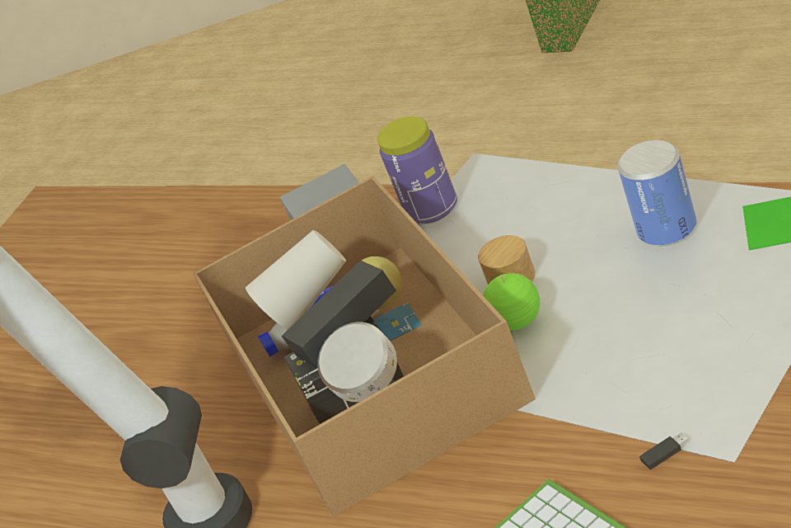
**Tell which is farther away: the jar near (417, 169) or the can near (357, 361).**
The jar.

**In this image, is the block near (339, 309) over 4 feet away from the camera? Yes or no?**
Yes.

**which is nearer, the spot at pixel (380, 167) or the cylinder near (506, 258)**
The cylinder near (506, 258).

